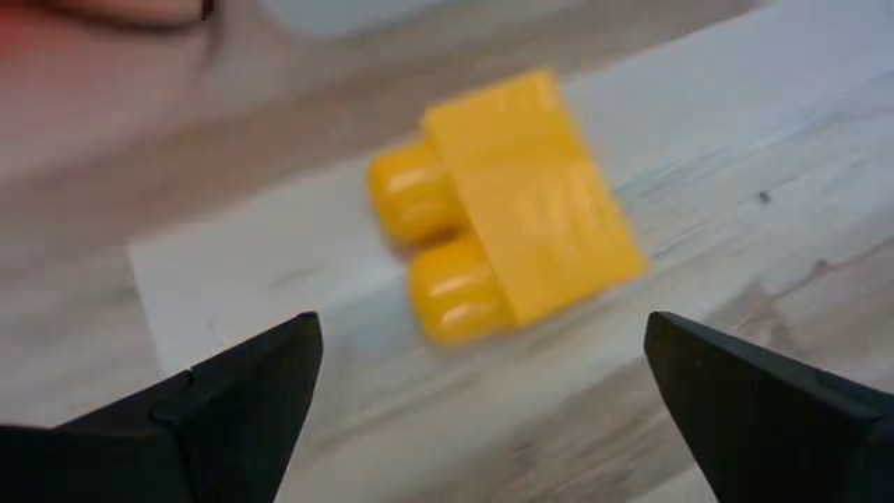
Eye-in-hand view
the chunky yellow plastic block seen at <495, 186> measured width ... 6.1 cm.
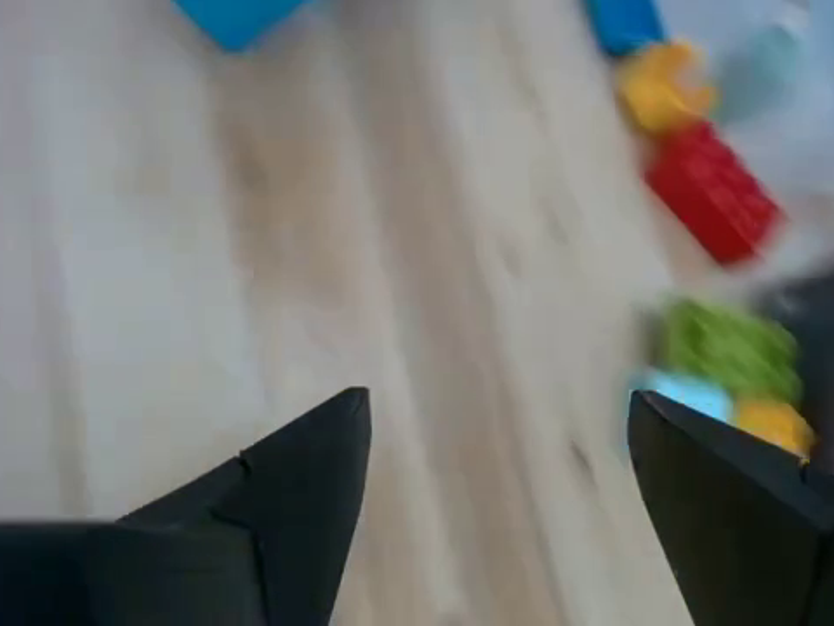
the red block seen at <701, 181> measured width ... 3.6 cm.
